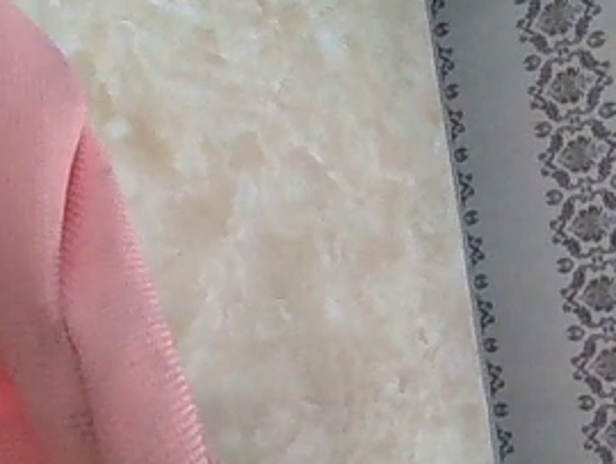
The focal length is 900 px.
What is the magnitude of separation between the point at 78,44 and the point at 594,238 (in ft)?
1.601

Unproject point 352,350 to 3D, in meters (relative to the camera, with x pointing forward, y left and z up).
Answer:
(0.629, -0.030, -0.083)

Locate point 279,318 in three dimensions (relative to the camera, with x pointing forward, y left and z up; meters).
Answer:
(0.576, 0.019, -0.056)

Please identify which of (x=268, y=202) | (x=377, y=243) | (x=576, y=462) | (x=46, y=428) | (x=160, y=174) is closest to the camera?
(x=46, y=428)

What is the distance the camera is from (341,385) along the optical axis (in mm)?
612

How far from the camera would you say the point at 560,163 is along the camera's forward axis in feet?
2.698

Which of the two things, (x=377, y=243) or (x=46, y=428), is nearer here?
(x=46, y=428)

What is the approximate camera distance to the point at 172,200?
1.721ft

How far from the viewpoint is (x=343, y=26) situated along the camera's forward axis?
2.306ft

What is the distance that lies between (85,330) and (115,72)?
0.441 meters

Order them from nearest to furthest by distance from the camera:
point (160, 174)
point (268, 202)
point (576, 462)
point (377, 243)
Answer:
point (160, 174)
point (268, 202)
point (377, 243)
point (576, 462)

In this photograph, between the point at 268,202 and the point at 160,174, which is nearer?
the point at 160,174

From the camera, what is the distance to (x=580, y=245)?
0.807 meters

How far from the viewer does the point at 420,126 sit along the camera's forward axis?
0.762 meters

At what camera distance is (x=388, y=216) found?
700mm

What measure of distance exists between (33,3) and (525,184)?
19.74 inches

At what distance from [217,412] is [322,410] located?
0.321ft

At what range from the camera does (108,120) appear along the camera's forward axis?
499 millimetres

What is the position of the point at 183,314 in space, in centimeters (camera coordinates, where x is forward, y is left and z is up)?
(51.1, 7.1, -4.7)

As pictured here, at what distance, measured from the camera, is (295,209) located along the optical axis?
61.3 cm

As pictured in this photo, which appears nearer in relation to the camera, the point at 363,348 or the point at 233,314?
the point at 233,314

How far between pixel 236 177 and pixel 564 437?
1.360 feet

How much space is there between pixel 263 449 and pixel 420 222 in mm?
263
